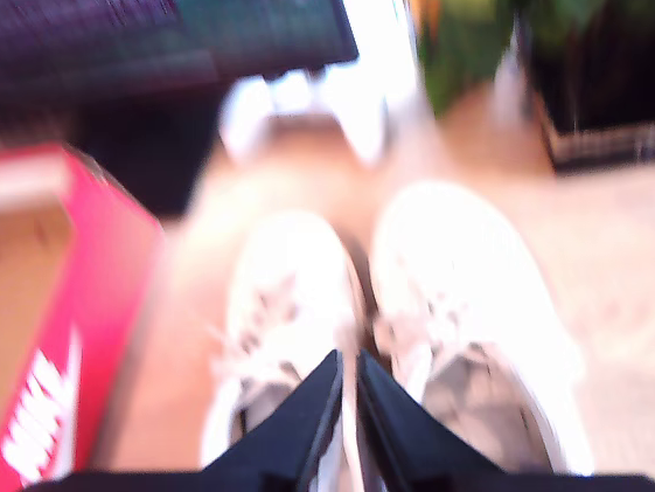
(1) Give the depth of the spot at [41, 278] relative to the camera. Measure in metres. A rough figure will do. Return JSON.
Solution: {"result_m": 0.49}
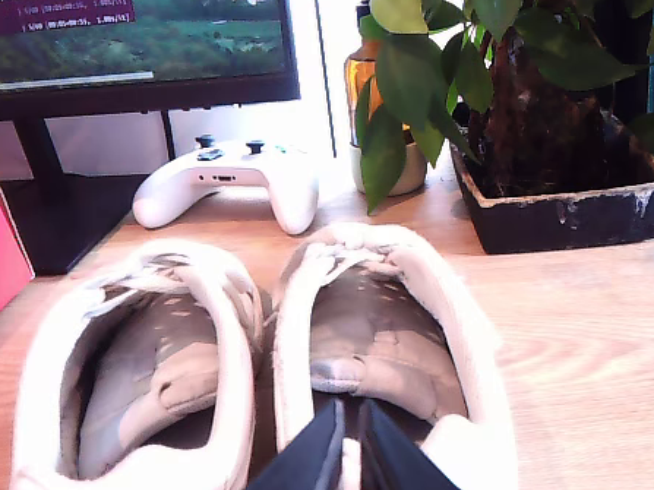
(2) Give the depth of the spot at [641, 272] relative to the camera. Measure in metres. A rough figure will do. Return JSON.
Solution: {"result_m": 0.40}
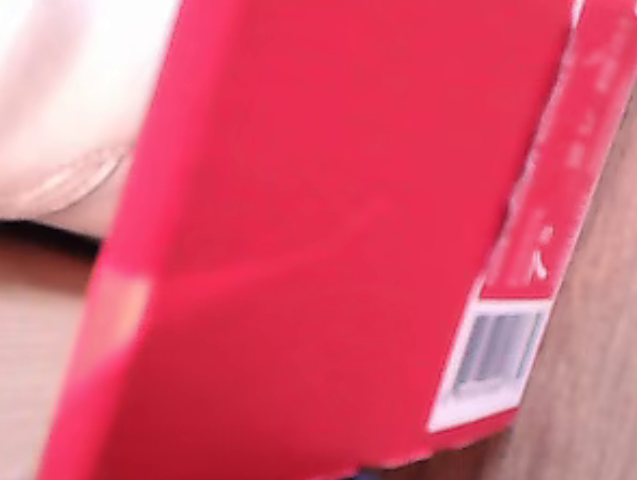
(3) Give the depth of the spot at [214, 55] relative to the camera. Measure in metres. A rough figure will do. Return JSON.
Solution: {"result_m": 0.08}
